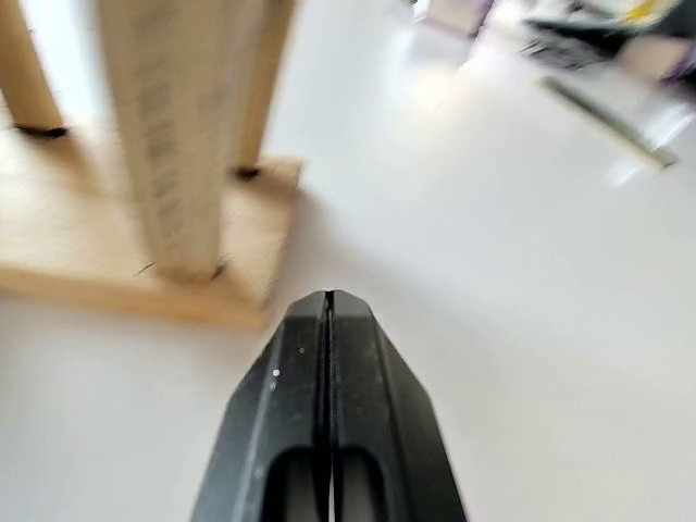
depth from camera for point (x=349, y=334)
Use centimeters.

About 7.1 cm from the camera.

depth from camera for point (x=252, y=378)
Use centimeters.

About 6.5 cm from the camera.

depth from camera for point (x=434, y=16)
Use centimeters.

About 56.5 cm from the camera.

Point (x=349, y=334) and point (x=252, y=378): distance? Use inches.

Straight line: 0.9 in.

